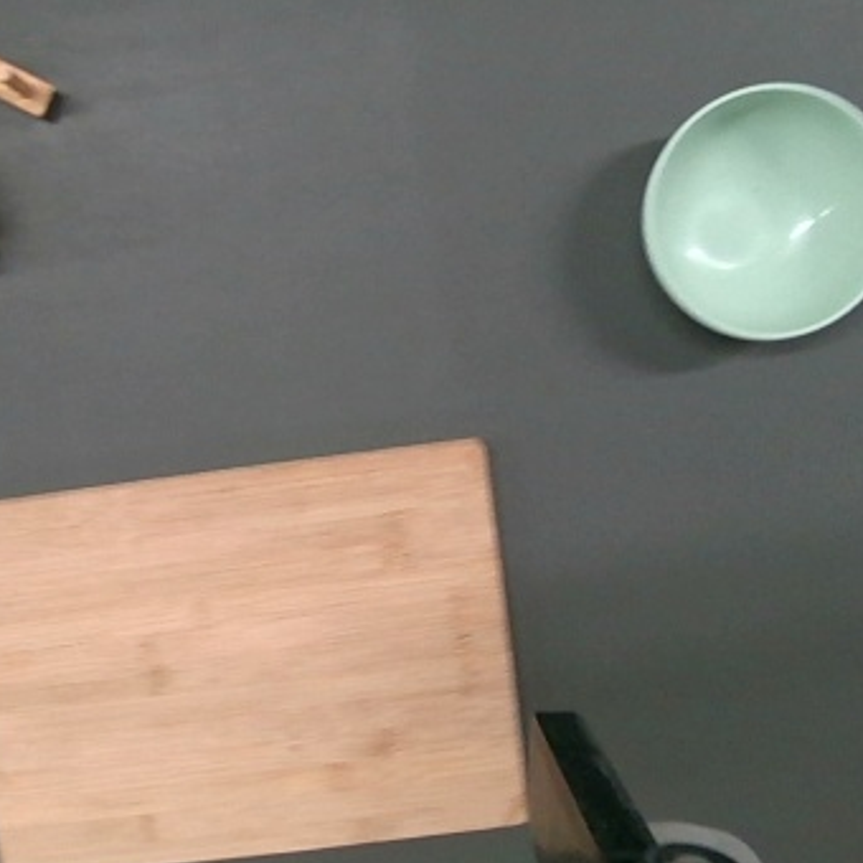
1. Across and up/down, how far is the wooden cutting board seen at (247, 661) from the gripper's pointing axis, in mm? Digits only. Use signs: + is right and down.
[-28, 129]
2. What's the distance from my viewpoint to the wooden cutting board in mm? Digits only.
595
